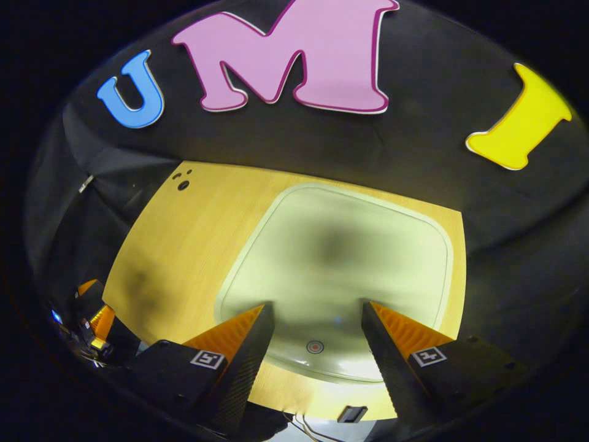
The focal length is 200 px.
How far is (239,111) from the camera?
0.341 metres

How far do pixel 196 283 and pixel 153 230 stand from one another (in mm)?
308

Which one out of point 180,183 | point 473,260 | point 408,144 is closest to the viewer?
point 408,144

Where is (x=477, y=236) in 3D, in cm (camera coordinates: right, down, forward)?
(58.3, 5.1, 43.2)

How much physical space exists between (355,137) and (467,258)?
2.063ft

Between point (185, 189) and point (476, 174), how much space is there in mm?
875

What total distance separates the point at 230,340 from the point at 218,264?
1.377 feet

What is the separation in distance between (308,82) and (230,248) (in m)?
0.454

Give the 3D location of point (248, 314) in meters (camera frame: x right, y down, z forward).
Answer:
(-0.036, 0.078, 0.131)

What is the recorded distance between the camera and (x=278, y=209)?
0.216m

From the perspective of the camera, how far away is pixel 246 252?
0.192m

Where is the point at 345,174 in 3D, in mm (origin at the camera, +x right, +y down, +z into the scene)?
(134, -141, 505)

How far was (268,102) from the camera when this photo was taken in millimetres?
298

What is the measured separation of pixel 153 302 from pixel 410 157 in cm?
77.0

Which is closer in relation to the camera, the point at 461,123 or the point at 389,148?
the point at 461,123

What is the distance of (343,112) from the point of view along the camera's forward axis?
0.280 meters

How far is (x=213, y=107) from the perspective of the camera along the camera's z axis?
1.084ft

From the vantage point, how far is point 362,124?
295 millimetres

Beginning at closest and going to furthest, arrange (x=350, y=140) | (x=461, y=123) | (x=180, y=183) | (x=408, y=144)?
(x=461, y=123)
(x=408, y=144)
(x=350, y=140)
(x=180, y=183)

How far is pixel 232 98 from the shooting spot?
0.987ft

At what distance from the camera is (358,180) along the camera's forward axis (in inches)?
20.16

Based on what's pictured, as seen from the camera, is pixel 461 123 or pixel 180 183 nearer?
pixel 461 123

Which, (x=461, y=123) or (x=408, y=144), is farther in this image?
(x=408, y=144)
